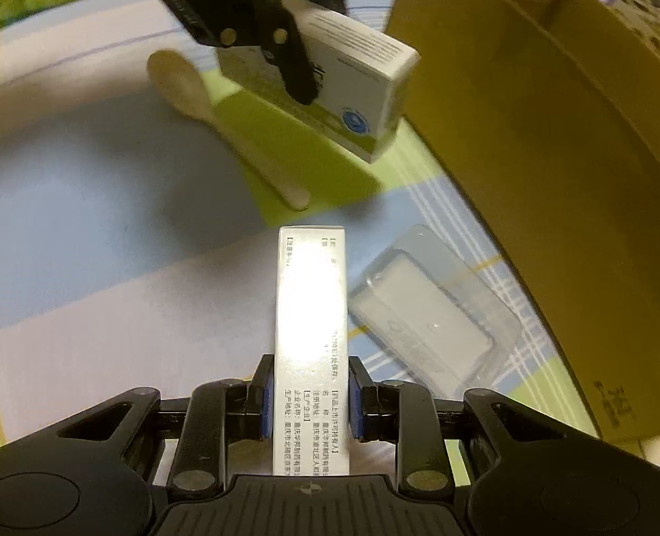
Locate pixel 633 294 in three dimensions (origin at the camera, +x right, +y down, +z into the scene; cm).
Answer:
(15.9, 1.3, 16.4)

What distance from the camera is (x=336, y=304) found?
13.2cm

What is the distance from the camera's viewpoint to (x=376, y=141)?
18.3 cm

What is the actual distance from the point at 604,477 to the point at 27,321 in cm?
22.9

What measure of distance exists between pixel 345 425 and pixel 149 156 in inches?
7.59

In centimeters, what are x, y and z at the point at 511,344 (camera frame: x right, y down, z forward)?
(11.0, 4.6, 22.1)

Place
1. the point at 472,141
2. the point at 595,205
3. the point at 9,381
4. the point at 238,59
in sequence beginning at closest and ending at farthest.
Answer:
the point at 9,381 → the point at 595,205 → the point at 238,59 → the point at 472,141

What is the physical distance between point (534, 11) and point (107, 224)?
406mm

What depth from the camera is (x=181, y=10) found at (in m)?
0.11

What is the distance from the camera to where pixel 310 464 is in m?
0.11

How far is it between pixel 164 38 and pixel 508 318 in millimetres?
333

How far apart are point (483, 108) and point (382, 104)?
9.0cm

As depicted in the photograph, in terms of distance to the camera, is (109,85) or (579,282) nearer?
(579,282)

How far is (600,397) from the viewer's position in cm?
20.1

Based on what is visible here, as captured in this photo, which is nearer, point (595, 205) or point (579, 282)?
point (595, 205)

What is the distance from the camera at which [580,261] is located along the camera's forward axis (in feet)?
0.63

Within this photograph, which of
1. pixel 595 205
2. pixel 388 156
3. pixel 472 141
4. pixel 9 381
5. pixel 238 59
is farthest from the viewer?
pixel 388 156

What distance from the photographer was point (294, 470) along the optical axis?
105 millimetres

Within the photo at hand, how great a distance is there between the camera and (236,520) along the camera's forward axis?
1.86 inches

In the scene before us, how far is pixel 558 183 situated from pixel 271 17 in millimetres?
164

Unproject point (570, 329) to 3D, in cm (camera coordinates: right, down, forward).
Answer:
(14.9, 3.8, 21.3)

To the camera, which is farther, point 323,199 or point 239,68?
point 323,199

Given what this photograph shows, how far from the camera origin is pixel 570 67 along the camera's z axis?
0.15m
